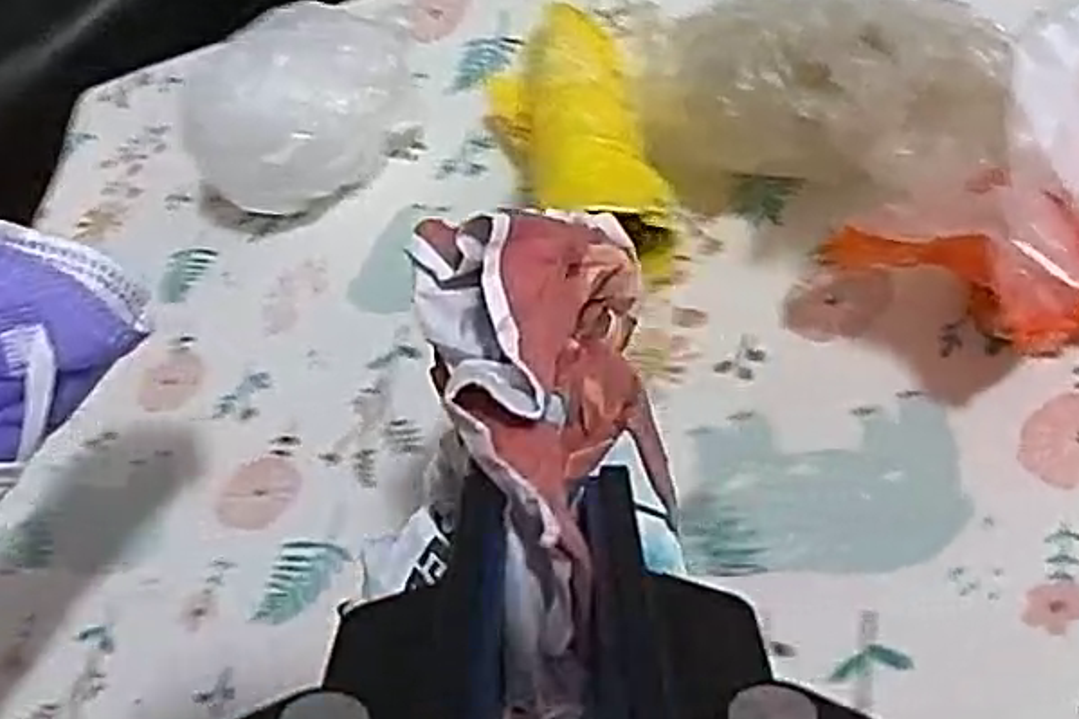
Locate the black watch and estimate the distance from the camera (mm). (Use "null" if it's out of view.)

null

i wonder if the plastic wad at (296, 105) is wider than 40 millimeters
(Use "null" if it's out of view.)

yes

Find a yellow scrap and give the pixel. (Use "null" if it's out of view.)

(584, 125)

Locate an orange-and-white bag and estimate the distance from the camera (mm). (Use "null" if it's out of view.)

(1076, 193), 173 millimeters

